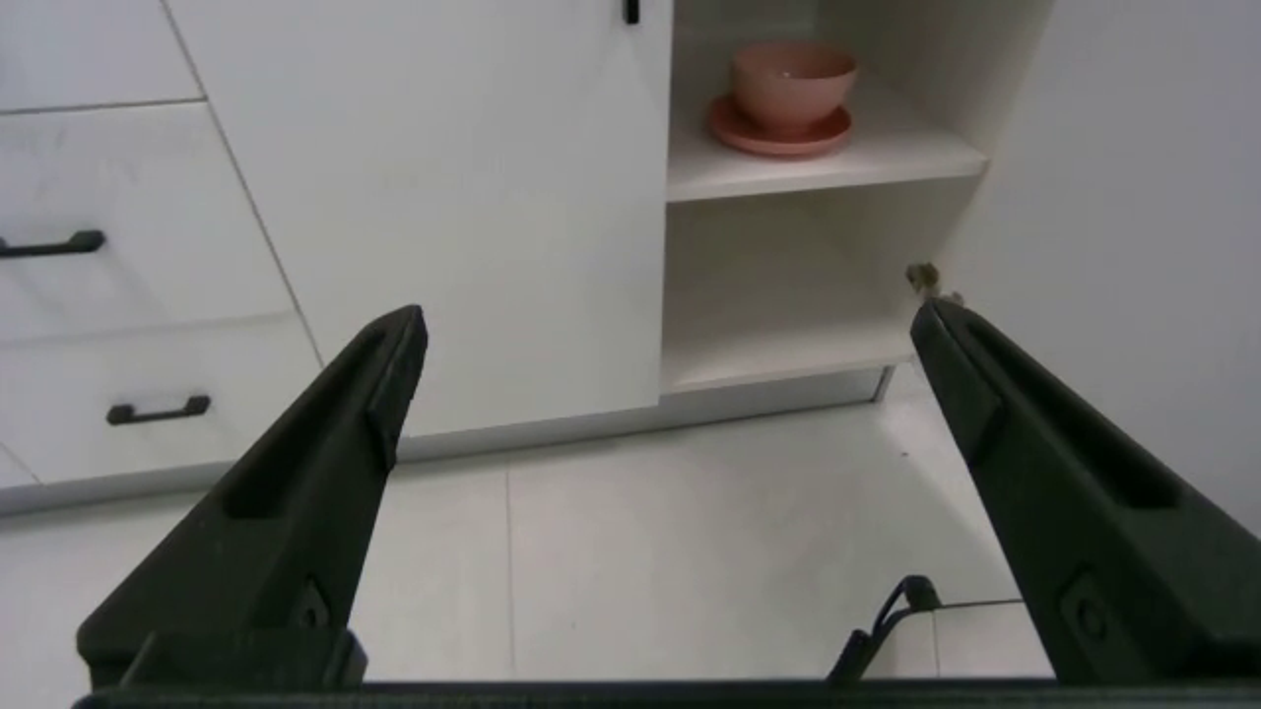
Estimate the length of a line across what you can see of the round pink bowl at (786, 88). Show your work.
Real size: about 12.9 cm
Edges: (733, 88), (850, 88)
Apparent size = 850 - 733 = 117 px
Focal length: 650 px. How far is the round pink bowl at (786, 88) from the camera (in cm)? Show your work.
Depth = focal length * real size / apparent size = 650 * 12.9 / 117 = 71.7 cm
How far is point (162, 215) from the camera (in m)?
0.587
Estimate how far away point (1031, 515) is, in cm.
9.3
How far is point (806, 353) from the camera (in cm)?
91.0
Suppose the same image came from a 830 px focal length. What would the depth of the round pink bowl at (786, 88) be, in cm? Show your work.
Depth = focal length * real size / apparent size = 830 * 12.9 / 117 = 91.5 cm
